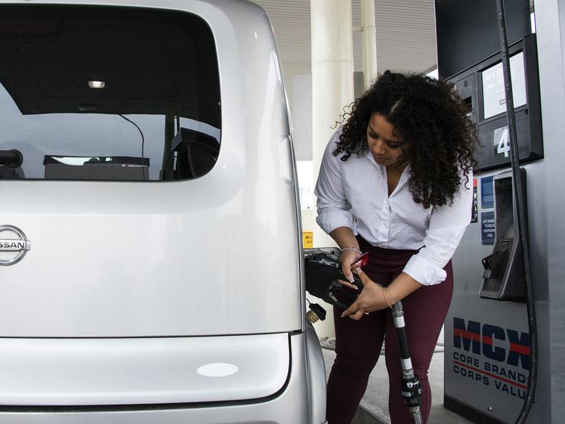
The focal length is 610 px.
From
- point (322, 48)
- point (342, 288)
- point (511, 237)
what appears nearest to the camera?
point (342, 288)

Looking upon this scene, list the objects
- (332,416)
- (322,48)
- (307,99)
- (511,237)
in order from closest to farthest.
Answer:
1. (332,416)
2. (511,237)
3. (322,48)
4. (307,99)

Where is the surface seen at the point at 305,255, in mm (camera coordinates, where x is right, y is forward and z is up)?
(84, 2219, -159)

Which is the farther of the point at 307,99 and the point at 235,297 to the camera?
the point at 307,99

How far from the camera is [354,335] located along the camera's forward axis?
2.51 m

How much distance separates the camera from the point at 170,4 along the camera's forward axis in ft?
5.29

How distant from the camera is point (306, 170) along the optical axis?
60.9 ft

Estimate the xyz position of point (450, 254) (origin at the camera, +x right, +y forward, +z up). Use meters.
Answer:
(0.61, 2.23, -0.15)

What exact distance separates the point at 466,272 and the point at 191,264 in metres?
2.52

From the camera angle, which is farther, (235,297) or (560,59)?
(560,59)

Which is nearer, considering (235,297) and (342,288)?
(235,297)

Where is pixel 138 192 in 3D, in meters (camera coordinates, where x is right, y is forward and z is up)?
(-0.35, 1.48, 0.05)

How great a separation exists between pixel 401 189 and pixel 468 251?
142 centimetres

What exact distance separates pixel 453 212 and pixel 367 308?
477 millimetres

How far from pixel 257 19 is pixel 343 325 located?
136cm

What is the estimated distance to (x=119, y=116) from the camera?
5.01 feet

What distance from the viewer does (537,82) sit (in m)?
2.83

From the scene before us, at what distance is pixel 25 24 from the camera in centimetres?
157

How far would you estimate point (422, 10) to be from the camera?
45.5 feet

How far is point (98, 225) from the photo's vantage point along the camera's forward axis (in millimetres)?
1433

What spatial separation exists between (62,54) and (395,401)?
5.66 feet

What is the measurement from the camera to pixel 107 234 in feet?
4.70

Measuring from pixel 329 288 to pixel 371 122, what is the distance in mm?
637
